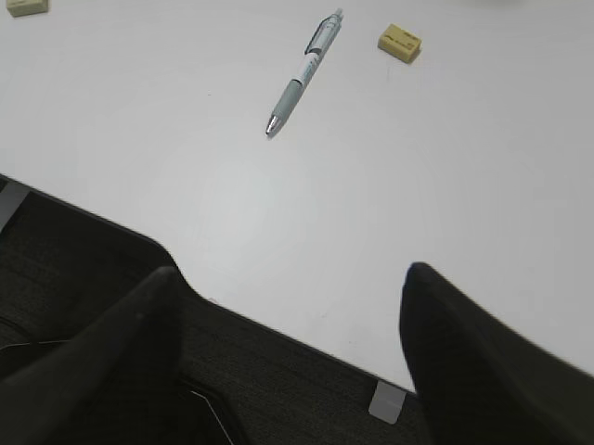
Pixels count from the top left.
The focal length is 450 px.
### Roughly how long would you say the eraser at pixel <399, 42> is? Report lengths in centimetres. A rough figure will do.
4cm

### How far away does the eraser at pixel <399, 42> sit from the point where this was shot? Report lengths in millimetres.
397mm

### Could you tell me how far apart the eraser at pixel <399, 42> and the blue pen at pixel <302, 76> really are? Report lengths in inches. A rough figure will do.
4in

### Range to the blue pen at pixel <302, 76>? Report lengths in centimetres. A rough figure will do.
38cm

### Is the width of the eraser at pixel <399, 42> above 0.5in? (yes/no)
yes

